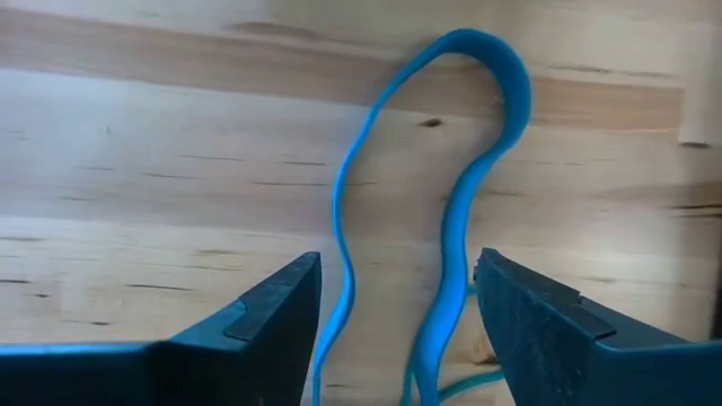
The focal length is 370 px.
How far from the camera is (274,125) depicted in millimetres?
116

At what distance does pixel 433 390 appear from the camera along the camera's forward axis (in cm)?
12.8

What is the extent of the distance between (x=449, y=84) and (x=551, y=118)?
38 millimetres

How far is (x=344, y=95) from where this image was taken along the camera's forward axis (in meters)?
0.118

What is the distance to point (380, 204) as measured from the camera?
12.2 cm

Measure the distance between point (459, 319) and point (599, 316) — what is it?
0.218ft

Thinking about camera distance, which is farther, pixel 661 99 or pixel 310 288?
pixel 661 99

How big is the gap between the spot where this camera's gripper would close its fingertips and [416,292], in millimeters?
22

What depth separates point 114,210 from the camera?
0.369 ft

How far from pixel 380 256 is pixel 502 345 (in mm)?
49

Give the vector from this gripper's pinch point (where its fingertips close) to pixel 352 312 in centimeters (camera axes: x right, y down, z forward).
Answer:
(-1.6, 1.9, 1.5)

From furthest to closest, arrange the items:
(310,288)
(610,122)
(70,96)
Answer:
(610,122)
(70,96)
(310,288)

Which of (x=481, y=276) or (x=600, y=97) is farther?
(x=600, y=97)

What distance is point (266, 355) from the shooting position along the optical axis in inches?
2.41

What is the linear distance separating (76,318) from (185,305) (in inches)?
1.31

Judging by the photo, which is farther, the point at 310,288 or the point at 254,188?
the point at 254,188

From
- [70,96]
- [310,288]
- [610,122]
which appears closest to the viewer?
[310,288]

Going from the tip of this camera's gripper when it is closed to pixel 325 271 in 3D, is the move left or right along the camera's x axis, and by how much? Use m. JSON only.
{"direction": "left", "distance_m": 0.025}

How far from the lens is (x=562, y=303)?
0.234ft

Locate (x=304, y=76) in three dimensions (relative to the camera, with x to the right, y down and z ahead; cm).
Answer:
(-2.0, -4.0, 11.6)

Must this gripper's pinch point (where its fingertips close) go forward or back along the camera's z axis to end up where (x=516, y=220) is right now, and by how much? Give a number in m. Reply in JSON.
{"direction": "forward", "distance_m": 0.019}

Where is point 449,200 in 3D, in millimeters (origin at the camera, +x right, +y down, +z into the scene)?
(27, -1, 124)

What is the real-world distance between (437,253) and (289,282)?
0.204 ft

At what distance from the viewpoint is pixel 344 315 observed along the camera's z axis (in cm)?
12.3

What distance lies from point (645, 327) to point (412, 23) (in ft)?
0.337

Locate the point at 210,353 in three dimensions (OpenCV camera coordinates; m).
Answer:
(-0.019, 0.018, 0.043)

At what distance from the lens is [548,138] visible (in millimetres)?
127
